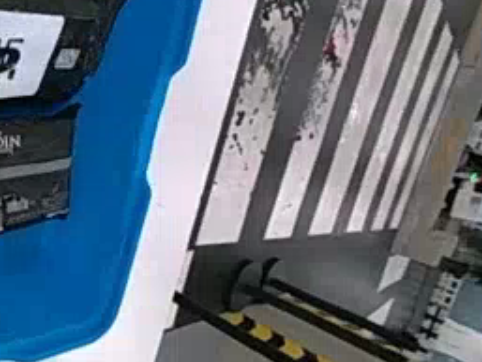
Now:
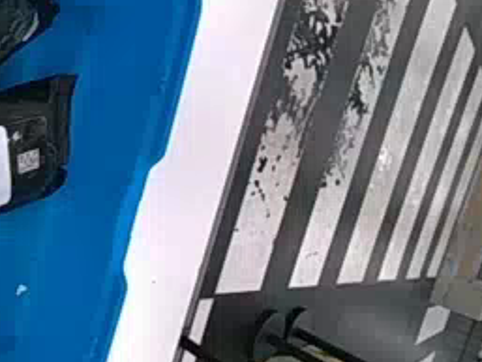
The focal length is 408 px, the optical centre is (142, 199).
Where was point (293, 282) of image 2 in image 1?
[268, 233]
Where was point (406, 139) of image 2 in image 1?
[375, 95]
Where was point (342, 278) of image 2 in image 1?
[313, 230]
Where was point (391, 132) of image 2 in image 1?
[361, 87]
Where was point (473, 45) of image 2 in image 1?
[441, 0]
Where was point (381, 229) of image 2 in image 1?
[350, 182]
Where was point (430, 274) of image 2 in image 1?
[392, 226]
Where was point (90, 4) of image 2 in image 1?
out of view
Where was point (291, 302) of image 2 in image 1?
[266, 253]
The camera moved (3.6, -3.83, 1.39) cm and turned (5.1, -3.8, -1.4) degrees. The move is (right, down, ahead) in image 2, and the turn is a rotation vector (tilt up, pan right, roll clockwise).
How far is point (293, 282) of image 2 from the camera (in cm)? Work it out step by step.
Match in image 1: (268, 233)
Lens distortion: small
With the camera's turn undone = (268, 233) rotated by (-5.1, 3.8, 1.4) degrees = (299, 275)
Disparity in y = 275 - 282 = -7 px, too small to triangulate
Estimated depth: about 241.5 cm
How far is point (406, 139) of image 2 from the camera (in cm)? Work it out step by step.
Match in image 1: (375, 95)
Lens distortion: small
With the camera's turn undone = (375, 95) rotated by (-5.1, 3.8, 1.4) degrees = (410, 136)
Disparity in x = 410 - 406 = 4 px, too small to triangulate
Estimated depth: about 308.4 cm
